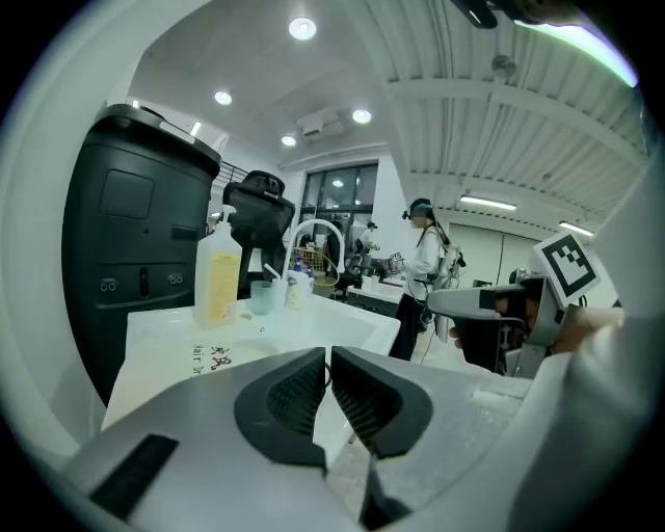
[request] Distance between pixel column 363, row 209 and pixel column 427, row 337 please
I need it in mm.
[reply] Around 4186 millimeters, point to point.
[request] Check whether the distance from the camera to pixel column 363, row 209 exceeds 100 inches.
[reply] yes
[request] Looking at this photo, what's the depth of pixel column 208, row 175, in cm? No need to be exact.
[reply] Pixel column 208, row 175 sits about 47 centimeters away.
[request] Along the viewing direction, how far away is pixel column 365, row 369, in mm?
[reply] The camera is 73 millimeters from pixel column 365, row 369.
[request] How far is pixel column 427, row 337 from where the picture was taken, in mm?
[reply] Roughly 2240 millimeters from the viewpoint.
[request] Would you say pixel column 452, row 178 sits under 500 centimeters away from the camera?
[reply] yes
